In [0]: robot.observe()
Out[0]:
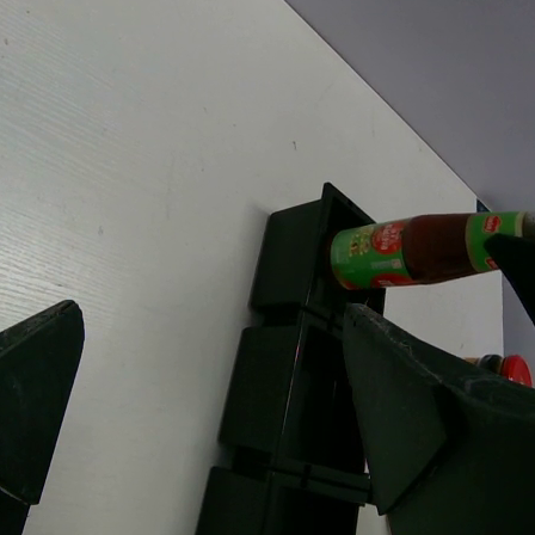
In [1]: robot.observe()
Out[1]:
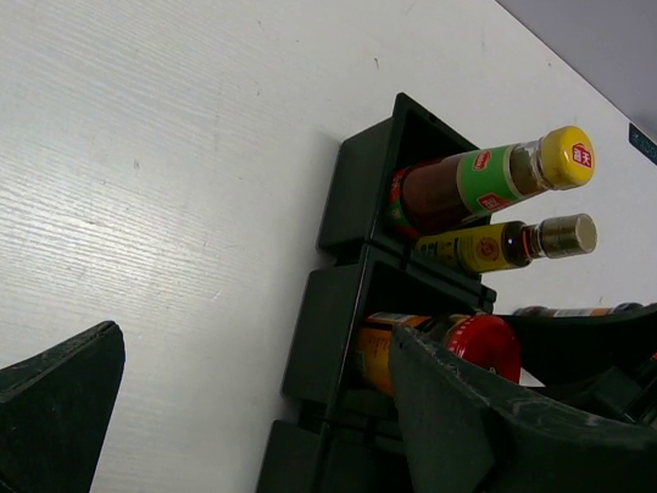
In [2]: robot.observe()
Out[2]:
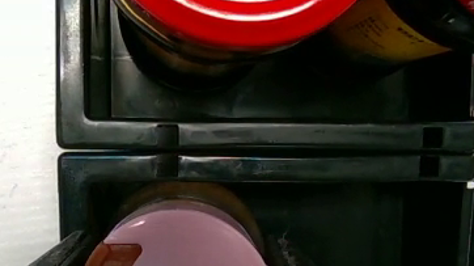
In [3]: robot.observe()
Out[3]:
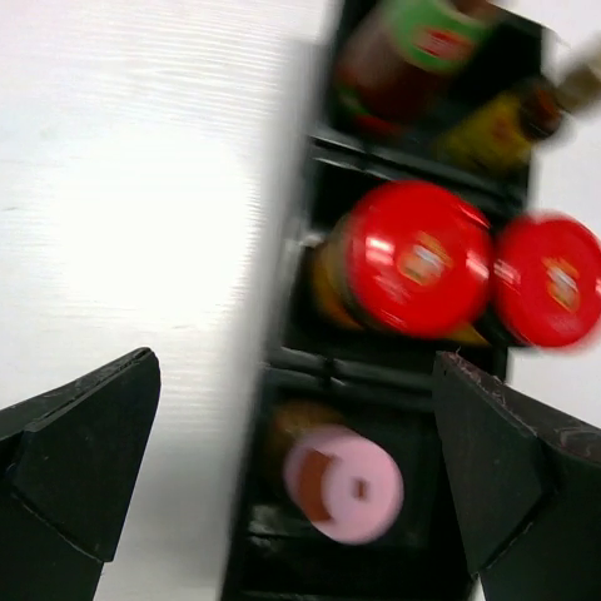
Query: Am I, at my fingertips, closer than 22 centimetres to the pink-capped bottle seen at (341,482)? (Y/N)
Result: Y
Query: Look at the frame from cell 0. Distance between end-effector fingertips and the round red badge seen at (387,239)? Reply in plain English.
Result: Something like 24.3 centimetres.
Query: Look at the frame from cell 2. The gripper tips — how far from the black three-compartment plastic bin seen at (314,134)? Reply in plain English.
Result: 5.7 centimetres, roughly.
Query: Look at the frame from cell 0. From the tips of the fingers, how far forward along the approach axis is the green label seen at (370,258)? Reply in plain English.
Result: Estimated 14.9 centimetres.
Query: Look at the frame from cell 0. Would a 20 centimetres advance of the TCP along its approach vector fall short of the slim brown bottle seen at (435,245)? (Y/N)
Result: N
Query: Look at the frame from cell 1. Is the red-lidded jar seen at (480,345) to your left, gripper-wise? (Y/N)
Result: N
